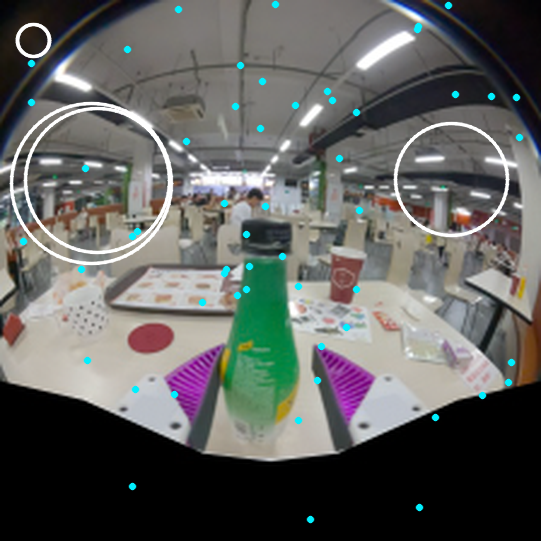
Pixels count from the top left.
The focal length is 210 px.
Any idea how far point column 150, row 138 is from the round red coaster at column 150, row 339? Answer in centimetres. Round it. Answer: 606
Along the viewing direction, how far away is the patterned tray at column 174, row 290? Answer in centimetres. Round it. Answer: 48
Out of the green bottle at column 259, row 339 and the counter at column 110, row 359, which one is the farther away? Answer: counter
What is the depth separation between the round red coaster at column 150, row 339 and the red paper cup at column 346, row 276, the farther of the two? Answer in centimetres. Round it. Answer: 16
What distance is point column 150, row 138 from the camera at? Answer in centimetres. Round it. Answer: 411
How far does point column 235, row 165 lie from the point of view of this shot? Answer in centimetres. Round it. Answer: 702
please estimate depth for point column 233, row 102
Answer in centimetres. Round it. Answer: 352
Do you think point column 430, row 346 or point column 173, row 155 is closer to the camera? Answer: point column 430, row 346
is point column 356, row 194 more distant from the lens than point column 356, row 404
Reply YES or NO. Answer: YES
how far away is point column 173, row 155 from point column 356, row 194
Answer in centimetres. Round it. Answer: 686
